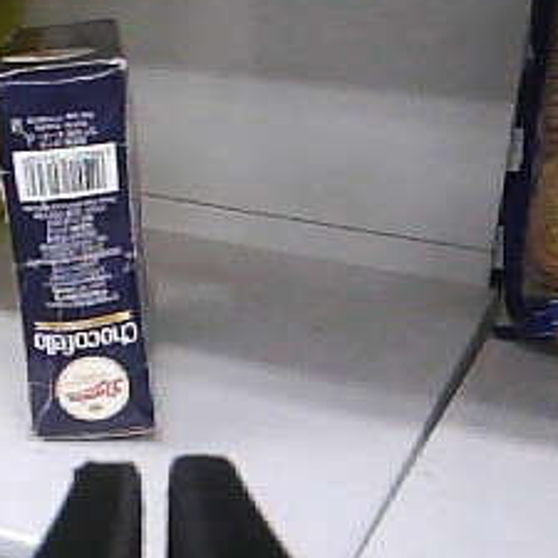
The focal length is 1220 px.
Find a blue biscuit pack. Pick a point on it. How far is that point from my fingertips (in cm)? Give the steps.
Where the fingertips would meet: at (150, 554), depth: about 12.0 cm
Blue biscuit pack: at (58, 78), depth: about 36.6 cm
Forward = object depth - fingertip depth = 36.6 - 12.0 = 24.6 cm
Right of the fingertips: about -2.7 cm
Down from the fingertips: about -8.2 cm
Total distance = sqrt(forward^2 + right^2 + down^2) = sqrt(24.6^2 + (-2.7)^2 + (-8.2)^2) = 26.1 cm
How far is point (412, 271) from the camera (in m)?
0.627
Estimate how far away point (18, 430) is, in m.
0.405
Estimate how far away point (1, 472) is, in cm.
37.4
